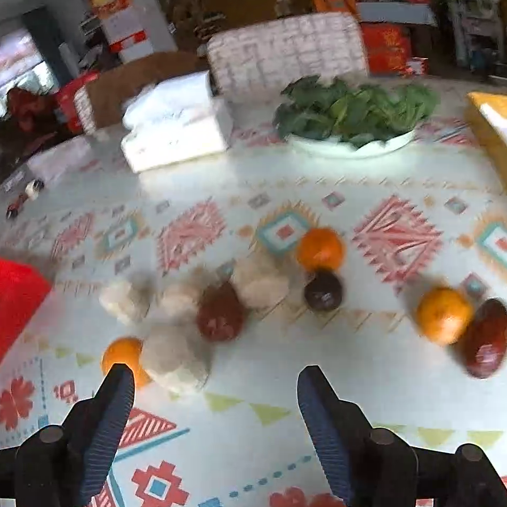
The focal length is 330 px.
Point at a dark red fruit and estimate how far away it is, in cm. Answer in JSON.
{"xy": [220, 314], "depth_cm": 19.2}
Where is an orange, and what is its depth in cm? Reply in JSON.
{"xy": [320, 248], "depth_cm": 20.1}
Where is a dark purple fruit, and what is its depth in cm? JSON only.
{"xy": [322, 290], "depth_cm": 18.6}
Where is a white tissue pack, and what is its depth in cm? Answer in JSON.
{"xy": [174, 122], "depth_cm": 38.0}
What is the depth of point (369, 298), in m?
0.193
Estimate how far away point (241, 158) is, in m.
0.369
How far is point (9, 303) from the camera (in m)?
0.280
